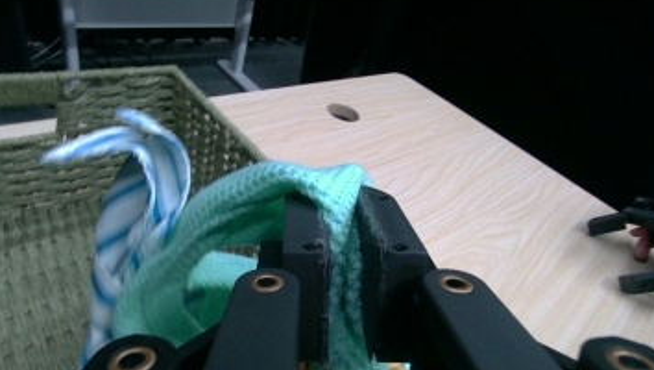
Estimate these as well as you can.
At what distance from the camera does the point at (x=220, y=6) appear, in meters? It's about 1.823 meters away.
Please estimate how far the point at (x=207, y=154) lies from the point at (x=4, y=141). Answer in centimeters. Just about 13.7 centimeters.
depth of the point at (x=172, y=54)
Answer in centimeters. The camera is 204.4 centimeters from the point at (x=172, y=54).
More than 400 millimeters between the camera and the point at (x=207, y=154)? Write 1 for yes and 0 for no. 0
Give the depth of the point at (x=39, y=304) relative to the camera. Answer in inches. Around 9.8 inches.
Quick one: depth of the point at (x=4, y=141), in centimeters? Depth: 26.1 centimeters.
